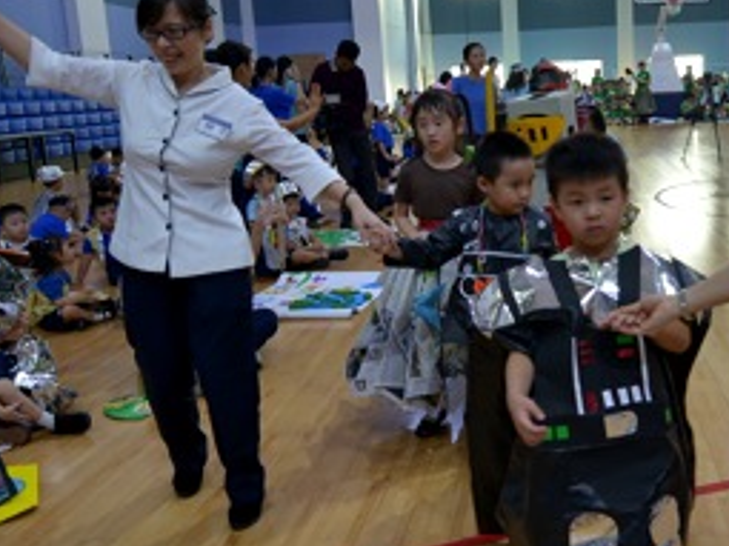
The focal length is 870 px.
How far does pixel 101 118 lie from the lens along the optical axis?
15.8 m

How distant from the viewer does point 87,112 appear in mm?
15391

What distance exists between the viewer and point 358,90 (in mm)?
7809

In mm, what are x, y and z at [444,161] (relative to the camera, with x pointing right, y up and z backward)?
(339, 456, -3523)

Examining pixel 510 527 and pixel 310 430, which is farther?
pixel 310 430

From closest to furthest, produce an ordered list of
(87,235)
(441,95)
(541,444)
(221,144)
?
(541,444), (221,144), (441,95), (87,235)

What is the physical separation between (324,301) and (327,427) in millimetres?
2089

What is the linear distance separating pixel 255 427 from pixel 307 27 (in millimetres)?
18268

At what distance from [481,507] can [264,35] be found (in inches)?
757

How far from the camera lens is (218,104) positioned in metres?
2.66

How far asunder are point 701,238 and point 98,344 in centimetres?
441

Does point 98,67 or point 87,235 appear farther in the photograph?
point 87,235

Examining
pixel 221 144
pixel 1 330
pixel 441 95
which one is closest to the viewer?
pixel 221 144

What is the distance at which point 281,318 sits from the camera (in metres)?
5.55

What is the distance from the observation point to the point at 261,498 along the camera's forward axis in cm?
297

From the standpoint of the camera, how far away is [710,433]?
317 cm

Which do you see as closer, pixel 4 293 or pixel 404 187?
pixel 404 187

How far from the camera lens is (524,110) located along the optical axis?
10.4m

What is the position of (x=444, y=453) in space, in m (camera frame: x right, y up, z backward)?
(0.32, -0.69, -3.35)

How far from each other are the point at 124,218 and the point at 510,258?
1.18m

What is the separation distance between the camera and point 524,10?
25917 mm

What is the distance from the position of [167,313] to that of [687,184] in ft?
27.3

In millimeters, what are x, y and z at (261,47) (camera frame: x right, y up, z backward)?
(-2252, 5248, -20690)
